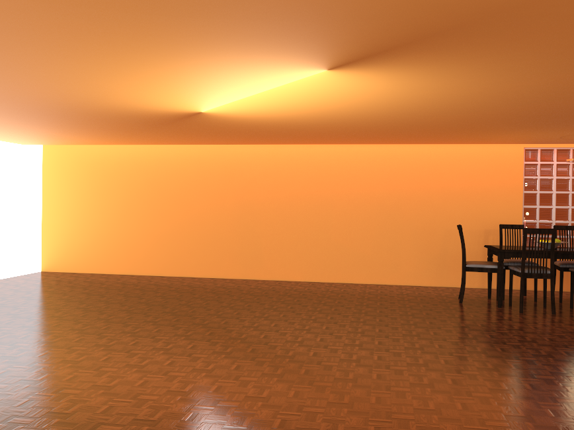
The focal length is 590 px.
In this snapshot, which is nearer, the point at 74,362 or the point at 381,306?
the point at 74,362

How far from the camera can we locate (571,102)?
4004mm

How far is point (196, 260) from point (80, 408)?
4.98 m

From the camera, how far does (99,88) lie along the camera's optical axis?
12.4 feet

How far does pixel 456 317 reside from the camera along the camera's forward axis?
207 inches

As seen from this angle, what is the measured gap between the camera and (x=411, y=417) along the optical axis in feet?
9.01

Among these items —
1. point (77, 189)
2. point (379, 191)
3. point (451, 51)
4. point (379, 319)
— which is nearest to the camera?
point (451, 51)

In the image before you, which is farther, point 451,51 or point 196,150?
point 196,150

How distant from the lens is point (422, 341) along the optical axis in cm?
429

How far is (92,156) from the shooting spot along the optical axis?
7.97 meters

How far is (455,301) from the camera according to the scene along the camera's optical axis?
6.14 meters

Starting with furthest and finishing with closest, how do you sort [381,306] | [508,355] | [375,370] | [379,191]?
[379,191], [381,306], [508,355], [375,370]

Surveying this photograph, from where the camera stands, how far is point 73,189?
8.02 metres

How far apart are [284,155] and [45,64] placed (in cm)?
460

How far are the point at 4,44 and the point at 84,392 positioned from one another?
1.76 m

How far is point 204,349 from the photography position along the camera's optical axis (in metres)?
3.95

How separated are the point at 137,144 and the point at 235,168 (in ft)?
4.18

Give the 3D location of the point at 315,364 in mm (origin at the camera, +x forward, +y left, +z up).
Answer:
(3634, -178, -924)

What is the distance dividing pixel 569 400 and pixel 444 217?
14.2 feet

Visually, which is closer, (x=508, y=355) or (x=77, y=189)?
(x=508, y=355)

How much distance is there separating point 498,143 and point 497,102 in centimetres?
272

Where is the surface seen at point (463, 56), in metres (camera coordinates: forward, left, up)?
(2.83, -0.85, 0.77)

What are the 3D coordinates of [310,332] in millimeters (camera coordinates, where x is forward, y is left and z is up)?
(4531, -181, -908)
